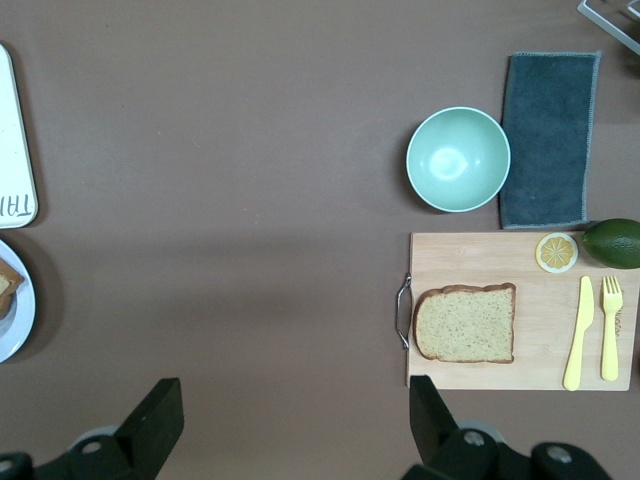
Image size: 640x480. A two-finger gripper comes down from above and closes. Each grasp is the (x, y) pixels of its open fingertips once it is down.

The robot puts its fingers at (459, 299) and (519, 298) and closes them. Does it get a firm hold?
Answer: Yes

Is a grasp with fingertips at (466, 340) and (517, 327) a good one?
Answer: Yes

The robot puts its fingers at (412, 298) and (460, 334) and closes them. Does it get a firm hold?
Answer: Yes

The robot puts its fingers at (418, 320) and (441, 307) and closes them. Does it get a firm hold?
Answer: No

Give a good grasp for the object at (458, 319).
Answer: [[408, 338], [459, 303]]

